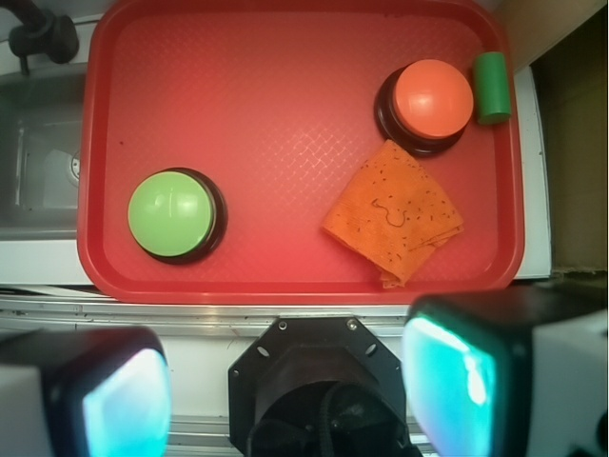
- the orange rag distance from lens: 254 mm
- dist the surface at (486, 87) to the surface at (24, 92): 457 mm
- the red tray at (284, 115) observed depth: 296 mm
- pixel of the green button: (170, 213)
